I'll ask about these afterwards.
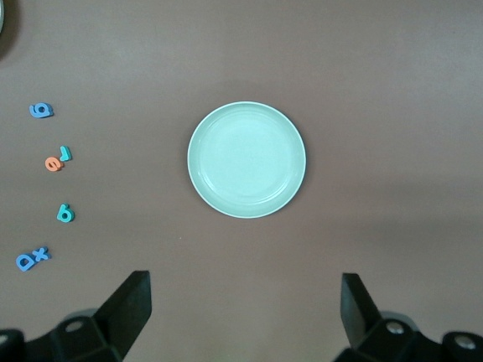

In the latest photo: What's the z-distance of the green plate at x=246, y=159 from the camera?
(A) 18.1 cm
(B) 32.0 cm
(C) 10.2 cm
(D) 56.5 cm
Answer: D
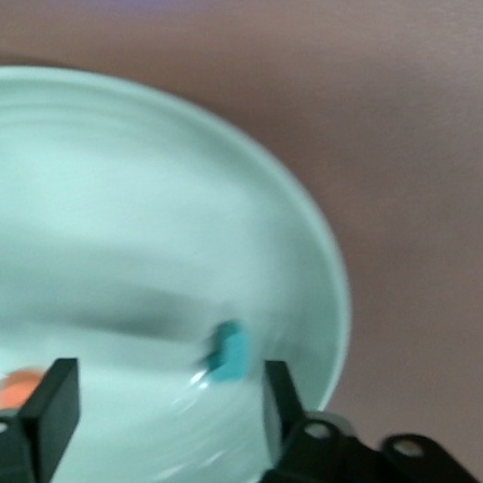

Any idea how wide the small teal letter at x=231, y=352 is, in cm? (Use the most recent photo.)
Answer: 1.7 cm
